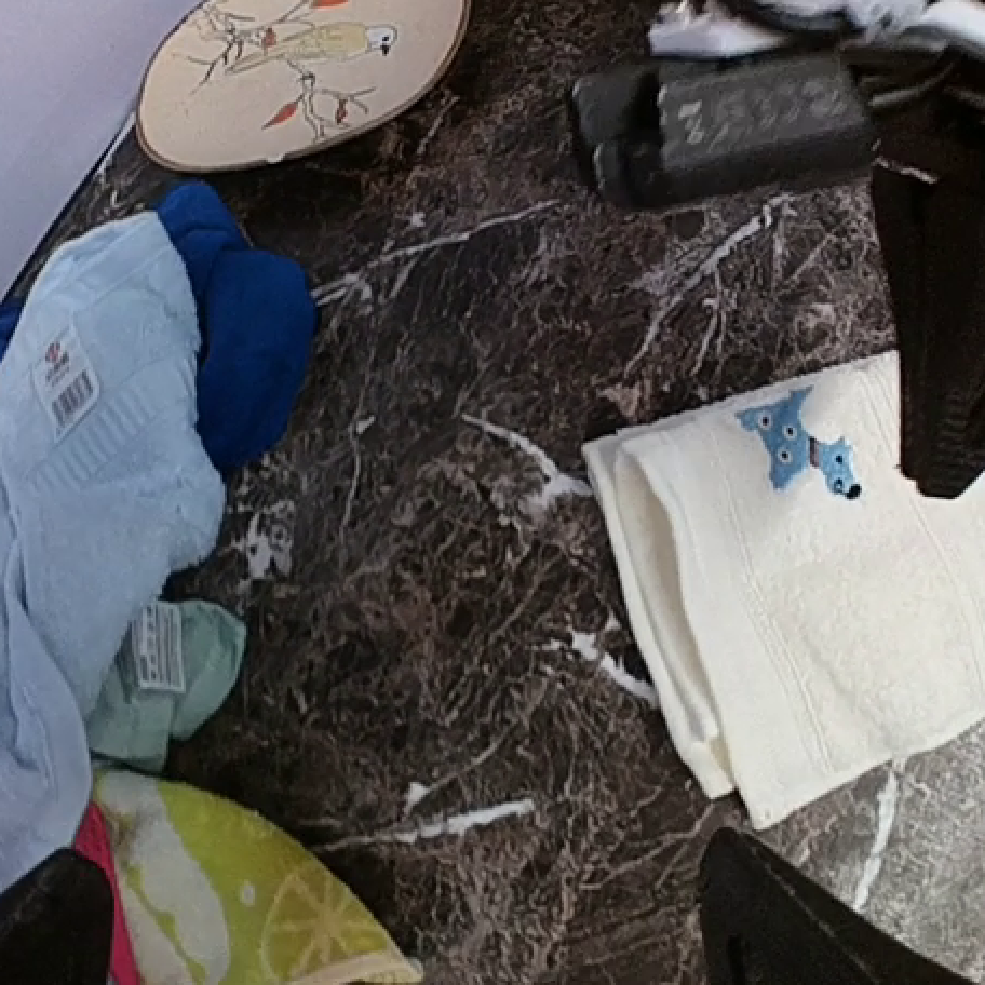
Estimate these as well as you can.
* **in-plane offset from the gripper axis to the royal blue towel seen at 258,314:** left by 5.7 cm / up by 3.8 cm
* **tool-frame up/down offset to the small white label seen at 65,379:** up by 1.8 cm
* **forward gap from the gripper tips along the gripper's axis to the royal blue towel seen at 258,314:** 23.1 cm
